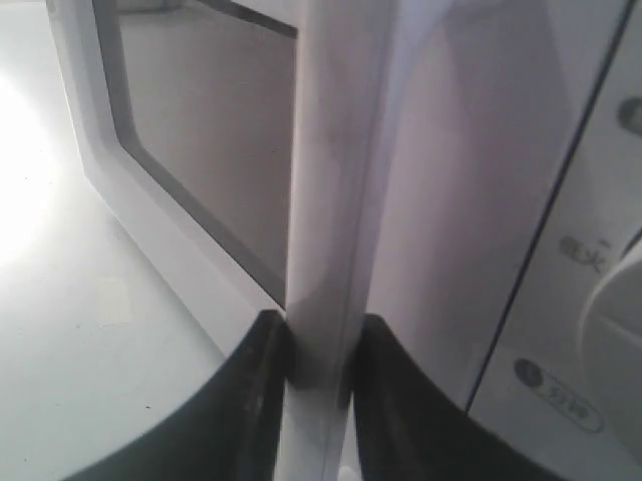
What's the distance to the point at (221, 451) from the camera position? In cm, please. Just the number.
Answer: 6.4
Range to the point at (343, 315)? In cm, please. Just the number.
Answer: 10.3
Estimate the camera's range to the point at (306, 310). In cm, please. Just the number.
Answer: 10.6
Is the point at (411, 448) farther from the camera than the point at (355, 347), or is it the other way around?
Answer: point at (355, 347)
Taking depth into account, what's the distance between the point at (411, 448) and the point at (355, 347)? In cm, please. Just the number.
Answer: 3.5
camera to the point at (221, 417) distance pls
In cm, please. Just the number.
Answer: 7.2
